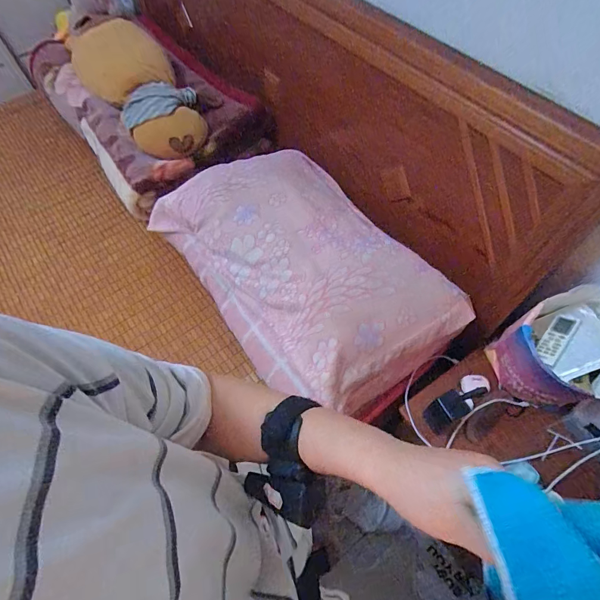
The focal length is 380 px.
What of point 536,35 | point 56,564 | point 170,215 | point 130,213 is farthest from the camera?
point 130,213

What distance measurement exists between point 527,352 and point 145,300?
3.063 ft

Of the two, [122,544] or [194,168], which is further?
[194,168]

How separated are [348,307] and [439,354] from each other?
1.066ft

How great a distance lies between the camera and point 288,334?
779 mm

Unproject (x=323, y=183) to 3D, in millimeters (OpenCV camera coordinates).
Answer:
(63, -299, 988)

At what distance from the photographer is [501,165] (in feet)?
2.397

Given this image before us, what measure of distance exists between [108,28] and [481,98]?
1052 mm

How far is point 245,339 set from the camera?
885 millimetres

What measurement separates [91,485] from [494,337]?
0.899m

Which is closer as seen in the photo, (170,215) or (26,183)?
(170,215)

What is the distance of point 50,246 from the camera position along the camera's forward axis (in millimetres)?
1179

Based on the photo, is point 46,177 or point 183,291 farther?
point 46,177

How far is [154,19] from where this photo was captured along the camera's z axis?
1.589 meters

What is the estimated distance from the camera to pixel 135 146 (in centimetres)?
108.6

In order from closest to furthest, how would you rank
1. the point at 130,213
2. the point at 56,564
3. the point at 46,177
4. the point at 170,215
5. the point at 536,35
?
the point at 56,564 < the point at 536,35 < the point at 170,215 < the point at 130,213 < the point at 46,177

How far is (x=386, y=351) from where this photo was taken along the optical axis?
73.9 centimetres

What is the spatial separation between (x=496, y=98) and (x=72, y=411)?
0.796 m

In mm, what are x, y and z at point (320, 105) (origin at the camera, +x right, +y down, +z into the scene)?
(60, -555, 1106)

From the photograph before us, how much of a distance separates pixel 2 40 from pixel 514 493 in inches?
95.72

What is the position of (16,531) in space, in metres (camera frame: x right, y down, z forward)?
(-0.110, 0.090, 0.150)

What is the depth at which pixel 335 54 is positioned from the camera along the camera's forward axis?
3.136ft

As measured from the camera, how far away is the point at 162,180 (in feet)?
3.530
